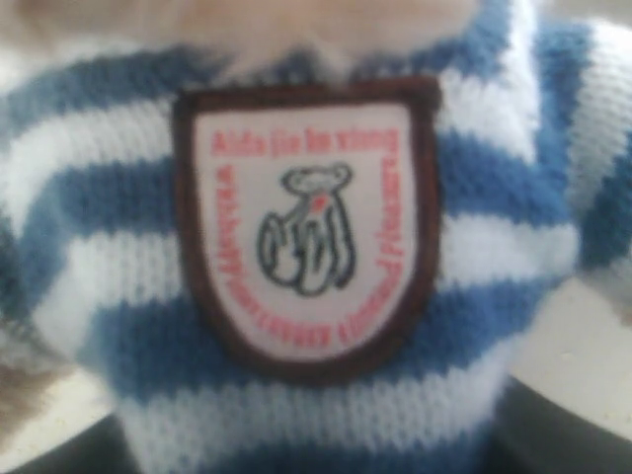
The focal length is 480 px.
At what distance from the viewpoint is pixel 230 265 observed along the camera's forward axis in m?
0.06

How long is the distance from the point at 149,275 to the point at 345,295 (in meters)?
0.03

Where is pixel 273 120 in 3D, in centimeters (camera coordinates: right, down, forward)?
(-0.5, -1.2, 6.4)

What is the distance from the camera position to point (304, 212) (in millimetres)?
63

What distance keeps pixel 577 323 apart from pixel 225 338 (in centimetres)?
18.3

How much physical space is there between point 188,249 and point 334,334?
22 millimetres

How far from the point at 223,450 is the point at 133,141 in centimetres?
4.1

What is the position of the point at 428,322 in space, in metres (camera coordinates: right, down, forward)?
(0.015, 0.014, 0.064)

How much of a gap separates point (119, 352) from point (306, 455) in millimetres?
27

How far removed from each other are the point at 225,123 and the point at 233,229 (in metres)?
0.01

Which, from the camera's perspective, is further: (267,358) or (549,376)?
(549,376)

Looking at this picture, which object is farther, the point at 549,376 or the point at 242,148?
the point at 549,376

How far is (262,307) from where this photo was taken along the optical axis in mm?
63

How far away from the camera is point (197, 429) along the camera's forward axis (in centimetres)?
6.2

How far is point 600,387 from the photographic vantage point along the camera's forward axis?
200 mm

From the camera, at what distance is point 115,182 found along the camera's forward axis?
0.209 feet

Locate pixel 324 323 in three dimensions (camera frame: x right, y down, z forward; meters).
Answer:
(0.001, 0.014, 0.063)

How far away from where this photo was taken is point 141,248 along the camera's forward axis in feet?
0.21

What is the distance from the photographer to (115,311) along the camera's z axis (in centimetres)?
6.3

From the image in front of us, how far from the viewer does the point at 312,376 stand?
0.06 m

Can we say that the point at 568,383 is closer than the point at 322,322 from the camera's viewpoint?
No
